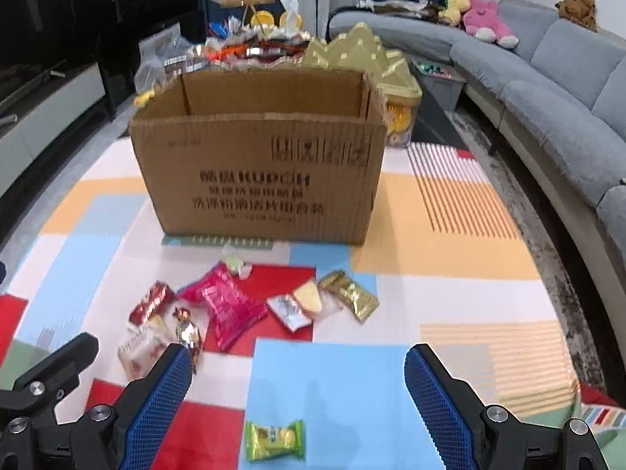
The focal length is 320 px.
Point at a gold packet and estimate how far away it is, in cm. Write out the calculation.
Location: (361, 301)
Endpoints: (328, 273), (371, 312)
Apparent span = √((371 − 328)² + (312 − 273)²) = 58 px
Real span ≈ 5.8 cm
Depth = focal length × real span ÷ apparent span = 320 × 5.8 ÷ 58 = 32.0 cm
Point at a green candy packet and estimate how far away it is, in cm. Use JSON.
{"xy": [266, 442], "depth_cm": 20.8}
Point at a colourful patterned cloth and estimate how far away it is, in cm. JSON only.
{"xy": [445, 259], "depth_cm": 34.0}
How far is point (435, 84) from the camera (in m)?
1.449
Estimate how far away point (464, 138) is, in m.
1.352
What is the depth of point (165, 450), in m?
0.208
